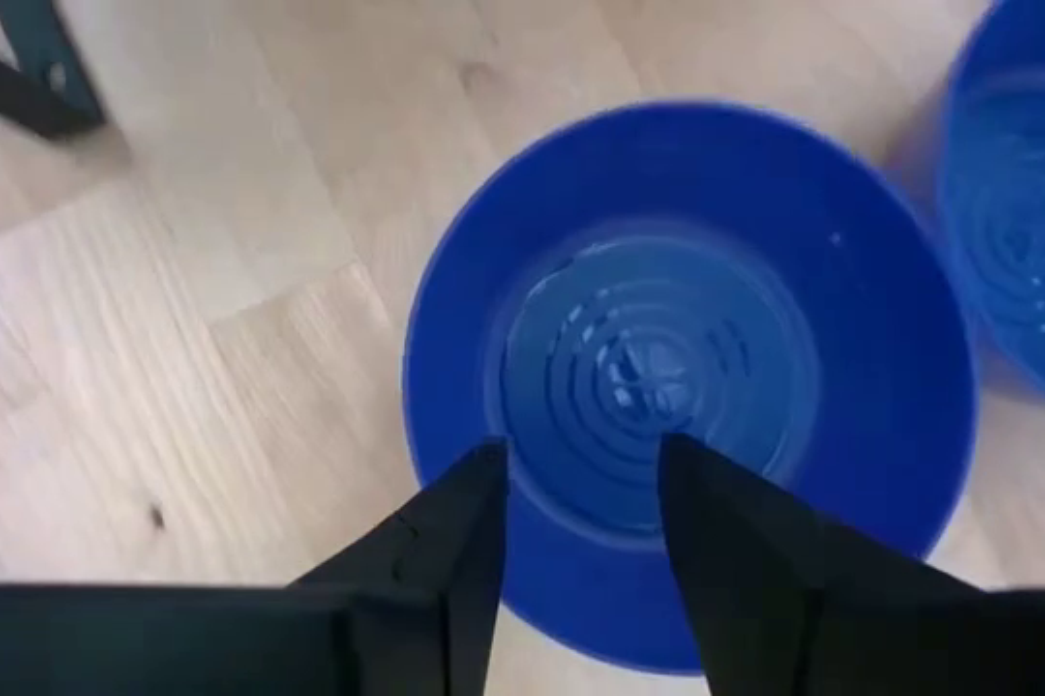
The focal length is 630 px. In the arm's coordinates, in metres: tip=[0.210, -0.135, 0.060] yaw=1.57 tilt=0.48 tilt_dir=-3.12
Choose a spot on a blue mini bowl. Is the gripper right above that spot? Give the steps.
Blue mini bowl: at (689, 377)
Spot straight below the gripper: (561, 447)
Error right in the image ~ 0.036 m
Error up in the image ~ 0.019 m
Image right, in the arm's axes = (cos(yaw), sin(yaw)) = (cos(1.57), sin(1.57)) = (0.001, 1.000)
Image up, in the arm's axes = (-sin(yaw), cos(yaw)) = (-1.000, 0.001)
Move = error right * image right + error up * image up = 0.036 * (0.001, 1.000) + 0.019 * (-1.000, 0.001) = (-0.019, 0.036) m
Target = tip + move = (0.210, -0.135) + (-0.019, 0.036) = (0.191, -0.099) m
Length of the move = sqrt((-0.019)**2 + 0.036**2) = 0.041 m
Lined up (within 0.02 m)? 0.041 >= 0.02, so no
